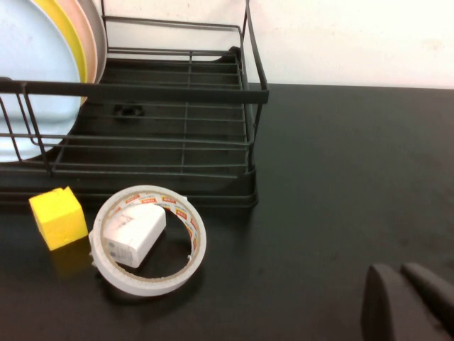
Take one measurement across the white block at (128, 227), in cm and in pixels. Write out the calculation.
Real span ≈ 4.3 cm
Edges: (112, 216), (153, 244)
Span in the image = √((153 − 112)² + (244 − 216)²) = 50 px
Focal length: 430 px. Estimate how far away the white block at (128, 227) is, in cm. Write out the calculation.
Depth = focal length × real span ÷ span in the image = 430 × 4.3 ÷ 50 = 37.0 cm
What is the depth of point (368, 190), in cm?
48.5
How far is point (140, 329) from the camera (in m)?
0.336
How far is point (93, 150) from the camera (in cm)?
49.1
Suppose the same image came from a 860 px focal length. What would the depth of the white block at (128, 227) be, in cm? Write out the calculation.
Depth = focal length × real span ÷ span in the image = 860 × 4.3 ÷ 50 = 74.0 cm
